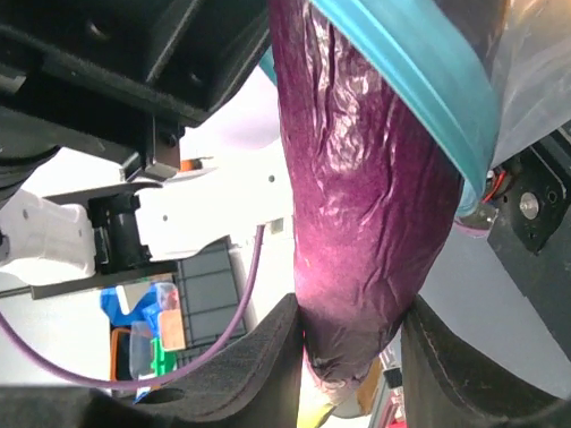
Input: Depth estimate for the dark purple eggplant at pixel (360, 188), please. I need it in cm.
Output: 9.4cm
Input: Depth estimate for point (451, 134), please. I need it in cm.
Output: 8.0cm
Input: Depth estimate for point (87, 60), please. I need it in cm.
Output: 14.0cm
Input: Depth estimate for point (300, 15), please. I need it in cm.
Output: 7.9cm
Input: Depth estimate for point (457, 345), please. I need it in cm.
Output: 9.5cm
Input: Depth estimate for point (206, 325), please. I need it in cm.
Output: 254.4cm
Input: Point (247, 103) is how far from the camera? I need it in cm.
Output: 66.6cm
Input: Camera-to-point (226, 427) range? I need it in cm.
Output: 6.3cm
